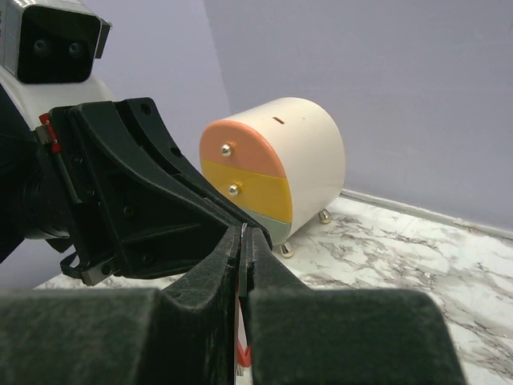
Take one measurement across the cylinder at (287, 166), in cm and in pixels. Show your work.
Real size ≈ 23.7 cm
Edges: (236, 115), (326, 205)
Size in pixels = √((326 - 236)² + (205 - 115)²) = 127 px
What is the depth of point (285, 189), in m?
0.483
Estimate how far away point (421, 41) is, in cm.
51.7
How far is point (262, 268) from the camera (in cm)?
9.3
